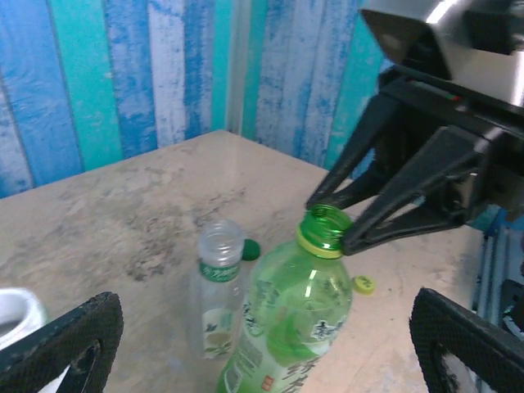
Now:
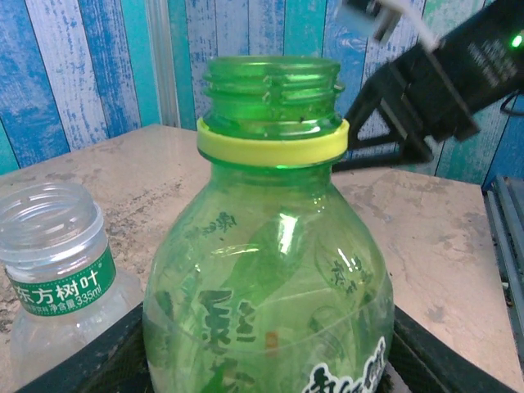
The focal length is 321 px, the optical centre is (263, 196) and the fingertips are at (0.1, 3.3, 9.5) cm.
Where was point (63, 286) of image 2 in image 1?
[225, 270]
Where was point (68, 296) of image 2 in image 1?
[226, 275]
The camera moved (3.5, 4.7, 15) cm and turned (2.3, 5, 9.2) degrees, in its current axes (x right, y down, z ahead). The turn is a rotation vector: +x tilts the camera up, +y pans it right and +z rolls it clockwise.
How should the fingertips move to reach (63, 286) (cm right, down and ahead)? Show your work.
In image 1: (225, 270)
Lens distortion: small
Without the rotation = (225, 270) rotated by (-2.3, -5, -9.2) degrees = (210, 292)
Shift in x = 210 - 63 = 147 px
Pixels from centre = 210 - 263 = -53 px
Depth = (focal length * move right - pixels from centre * move ahead) / shift = (321 * 3.5 - (-53) * 15) / 147 = (1123.5 - (-795)) / 147 = 1918.5 / 147 = 13.1 cm
Right of the camera = (x - centre x) * depth / focal length = (63 - 263) * 13.1 / 321 = -8.2 cm
Down from the camera = (y - centre y) * depth / focal length = (286 - 196) * 13.1 / 321 = 3.7 cm
From the fingertips = (right, down, depth) - fingertips = (-8.2, 3.7, 13.1) - (0.1, 3.3, 9.5) = (-8.3, 0.4, 3.6) cm
Between the fingers? no
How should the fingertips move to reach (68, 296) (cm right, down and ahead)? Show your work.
In image 1: (226, 275)
Lens distortion: small
Without the rotation = (226, 275) rotated by (-2.3, -5, -9.2) degrees = (211, 297)
Shift in x = 211 - 68 = 143 px
Pixels from centre = 211 - 263 = -52 px
Depth = (focal length * move right - pixels from centre * move ahead) / shift = (321 * 3.5 - (-52) * 15) / 143 = (1123.5 - (-780)) / 143 = 1903.5 / 143 = 13.3 cm
Right of the camera = (x - centre x) * depth / focal length = (68 - 263) * 13.3 / 321 = -8.1 cm
Down from the camera = (y - centre y) * depth / focal length = (296 - 196) * 13.3 / 321 = 4.1 cm
From the fingertips = (right, down, depth) - fingertips = (-8.1, 4.1, 13.3) - (0.1, 3.3, 9.5) = (-8.2, 0.8, 3.8) cm
Between the fingers? no
